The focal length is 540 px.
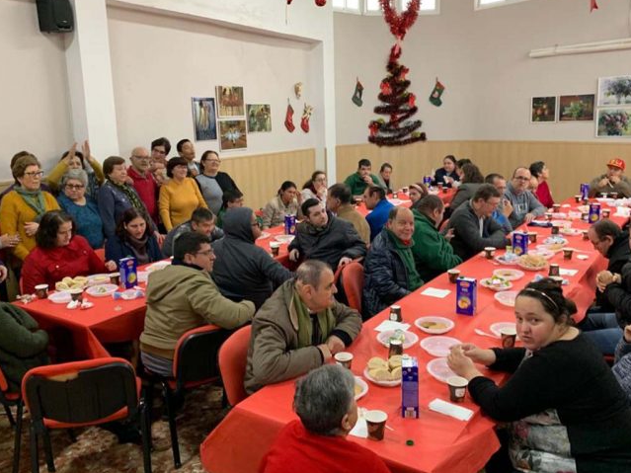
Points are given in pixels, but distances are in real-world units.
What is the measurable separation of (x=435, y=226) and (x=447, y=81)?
361 inches

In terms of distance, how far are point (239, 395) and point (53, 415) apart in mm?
1004

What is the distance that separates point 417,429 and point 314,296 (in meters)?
0.87

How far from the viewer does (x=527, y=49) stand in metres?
11.9

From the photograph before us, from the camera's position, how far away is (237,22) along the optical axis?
886cm

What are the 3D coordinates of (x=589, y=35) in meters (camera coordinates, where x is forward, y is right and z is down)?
(11.01, 5.61, -4.13)

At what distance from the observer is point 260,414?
235 centimetres

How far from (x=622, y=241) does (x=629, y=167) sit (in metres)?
7.74

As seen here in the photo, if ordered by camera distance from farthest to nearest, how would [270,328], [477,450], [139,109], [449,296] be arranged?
[139,109] > [449,296] > [270,328] > [477,450]

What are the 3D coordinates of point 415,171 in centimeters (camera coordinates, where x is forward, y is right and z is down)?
(1312, 243, -159)

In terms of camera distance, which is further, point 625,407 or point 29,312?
point 29,312

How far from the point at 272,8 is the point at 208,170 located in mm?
3963

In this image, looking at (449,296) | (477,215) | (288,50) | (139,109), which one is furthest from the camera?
(288,50)

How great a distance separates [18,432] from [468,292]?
2.91 meters

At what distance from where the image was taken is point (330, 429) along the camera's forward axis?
1815 mm

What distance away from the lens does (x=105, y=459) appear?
354 centimetres

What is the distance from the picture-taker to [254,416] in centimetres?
235

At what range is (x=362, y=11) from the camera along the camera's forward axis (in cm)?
1225

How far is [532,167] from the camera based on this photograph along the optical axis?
848 cm

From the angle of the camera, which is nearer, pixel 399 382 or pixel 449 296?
pixel 399 382

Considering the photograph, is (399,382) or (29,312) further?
(29,312)

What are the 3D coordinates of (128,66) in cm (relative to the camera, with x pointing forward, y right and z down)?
(759, -263, -239)

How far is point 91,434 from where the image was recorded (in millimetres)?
3810
